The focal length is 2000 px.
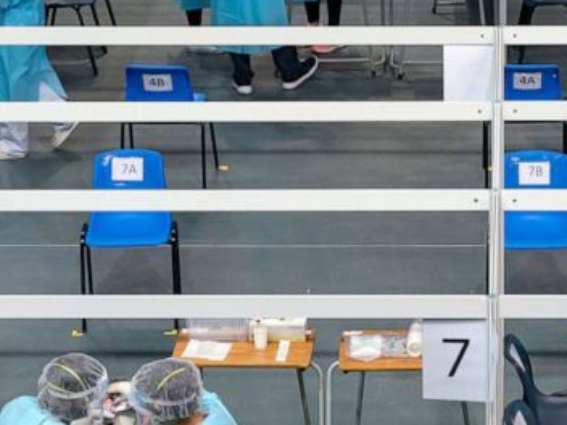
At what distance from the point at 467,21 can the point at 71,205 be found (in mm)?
7827

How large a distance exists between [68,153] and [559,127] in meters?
3.06

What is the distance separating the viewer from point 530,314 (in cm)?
588

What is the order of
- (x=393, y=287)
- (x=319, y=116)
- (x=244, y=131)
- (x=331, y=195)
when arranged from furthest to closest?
(x=244, y=131) → (x=393, y=287) → (x=319, y=116) → (x=331, y=195)

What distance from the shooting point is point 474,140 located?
1224cm

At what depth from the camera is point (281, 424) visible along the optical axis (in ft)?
29.9

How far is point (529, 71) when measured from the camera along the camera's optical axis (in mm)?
10580

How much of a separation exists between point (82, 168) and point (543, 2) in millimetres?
3155

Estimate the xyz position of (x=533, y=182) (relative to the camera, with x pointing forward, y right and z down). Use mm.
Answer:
(9411, 1184, -141)

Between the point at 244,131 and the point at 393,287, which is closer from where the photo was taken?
the point at 393,287

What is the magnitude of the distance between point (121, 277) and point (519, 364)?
10.5 feet

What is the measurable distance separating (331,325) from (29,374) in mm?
1511

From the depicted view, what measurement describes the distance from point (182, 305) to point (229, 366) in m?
2.25

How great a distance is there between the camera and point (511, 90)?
10.8 metres

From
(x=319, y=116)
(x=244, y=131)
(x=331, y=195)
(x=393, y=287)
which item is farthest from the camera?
(x=244, y=131)

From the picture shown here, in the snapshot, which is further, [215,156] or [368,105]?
[215,156]

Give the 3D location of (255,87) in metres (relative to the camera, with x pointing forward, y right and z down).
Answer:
(13.25, -0.18, -0.82)

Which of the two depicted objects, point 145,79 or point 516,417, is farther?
point 145,79

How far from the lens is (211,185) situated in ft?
38.0

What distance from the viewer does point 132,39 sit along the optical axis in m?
8.10

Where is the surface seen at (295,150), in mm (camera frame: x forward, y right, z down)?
(12172, 74, -376)

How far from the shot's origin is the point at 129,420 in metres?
7.20

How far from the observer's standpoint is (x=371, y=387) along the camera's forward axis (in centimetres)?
942
